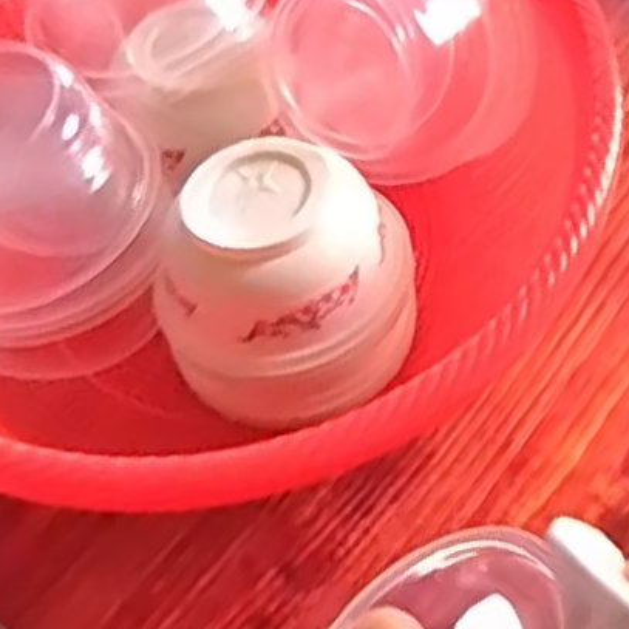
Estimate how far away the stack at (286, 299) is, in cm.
47.4
